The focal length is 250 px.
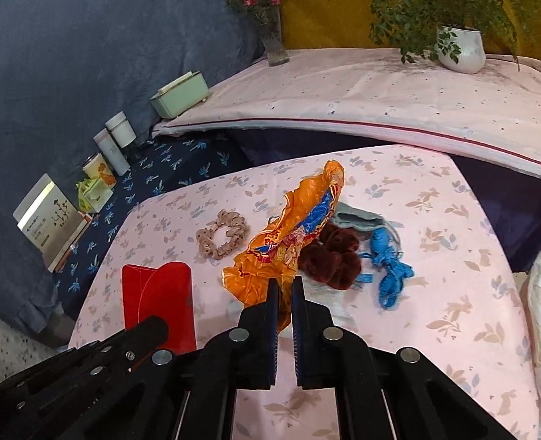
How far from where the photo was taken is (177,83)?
0.722 m

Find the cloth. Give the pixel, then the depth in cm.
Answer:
(444,276), 20.0 cm

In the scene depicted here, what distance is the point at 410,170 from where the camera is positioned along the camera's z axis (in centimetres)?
31.6

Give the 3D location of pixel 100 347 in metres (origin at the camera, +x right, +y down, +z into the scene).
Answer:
(-0.093, 0.067, 0.098)

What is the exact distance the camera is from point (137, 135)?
0.844 metres

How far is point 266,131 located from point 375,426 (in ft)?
2.402

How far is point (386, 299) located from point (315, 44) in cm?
115.8

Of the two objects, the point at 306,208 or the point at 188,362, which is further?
the point at 306,208

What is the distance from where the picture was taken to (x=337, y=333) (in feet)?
0.249

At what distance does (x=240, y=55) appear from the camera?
1.003 metres

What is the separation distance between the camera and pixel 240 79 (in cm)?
90.0

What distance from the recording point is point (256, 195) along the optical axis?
1.269 ft

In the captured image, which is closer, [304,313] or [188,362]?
[188,362]

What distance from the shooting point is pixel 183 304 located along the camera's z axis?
16.7 cm

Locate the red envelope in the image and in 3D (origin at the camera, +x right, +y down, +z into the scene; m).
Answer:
(158,300), at (-0.076, 0.053, 0.148)

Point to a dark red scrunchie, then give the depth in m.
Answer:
[332, 264], 0.196 m

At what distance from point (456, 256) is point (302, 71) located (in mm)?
761

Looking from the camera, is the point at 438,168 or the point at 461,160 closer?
the point at 438,168

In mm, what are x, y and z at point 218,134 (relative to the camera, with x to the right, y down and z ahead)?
(-165, -266, 733)

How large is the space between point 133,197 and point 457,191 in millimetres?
743

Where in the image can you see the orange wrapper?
(296, 236)
